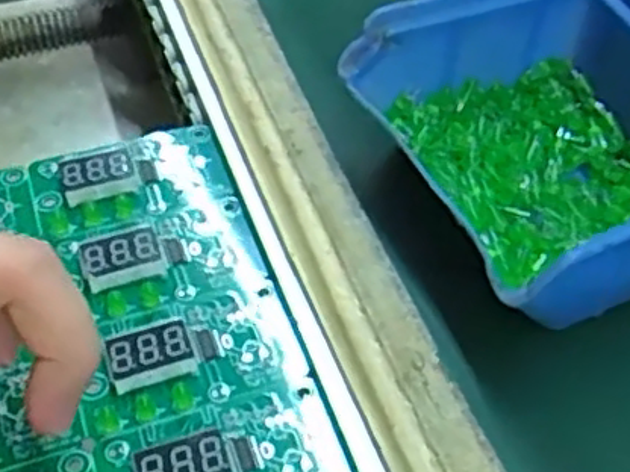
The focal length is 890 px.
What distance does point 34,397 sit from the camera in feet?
0.67

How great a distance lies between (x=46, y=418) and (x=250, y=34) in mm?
178

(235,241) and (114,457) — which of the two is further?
(235,241)

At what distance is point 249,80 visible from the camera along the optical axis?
31.5 centimetres

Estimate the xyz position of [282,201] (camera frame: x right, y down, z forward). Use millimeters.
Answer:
(-10, -11, 282)

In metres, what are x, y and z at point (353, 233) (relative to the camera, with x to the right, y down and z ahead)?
(0.012, -0.001, 0.267)

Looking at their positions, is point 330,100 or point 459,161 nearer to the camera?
point 459,161

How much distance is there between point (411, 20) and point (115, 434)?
14.6 cm

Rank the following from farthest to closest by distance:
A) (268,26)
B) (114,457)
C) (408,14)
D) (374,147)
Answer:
(268,26), (374,147), (408,14), (114,457)

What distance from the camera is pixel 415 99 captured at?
282mm

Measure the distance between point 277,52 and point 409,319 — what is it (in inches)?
5.04

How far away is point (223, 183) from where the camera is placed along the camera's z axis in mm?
302

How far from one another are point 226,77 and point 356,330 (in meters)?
0.12

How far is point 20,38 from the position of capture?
0.47m

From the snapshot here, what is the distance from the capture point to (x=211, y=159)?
0.31 meters

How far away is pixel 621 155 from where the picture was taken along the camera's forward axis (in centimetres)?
28.2

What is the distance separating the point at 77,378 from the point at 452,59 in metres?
0.15

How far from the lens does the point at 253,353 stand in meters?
0.26

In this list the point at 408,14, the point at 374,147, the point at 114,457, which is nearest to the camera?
the point at 114,457

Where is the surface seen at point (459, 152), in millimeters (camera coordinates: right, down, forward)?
(45, -26, 277)

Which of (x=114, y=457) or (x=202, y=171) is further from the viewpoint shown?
(x=202, y=171)

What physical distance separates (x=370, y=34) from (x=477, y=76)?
0.04 m

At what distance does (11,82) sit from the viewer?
504 mm
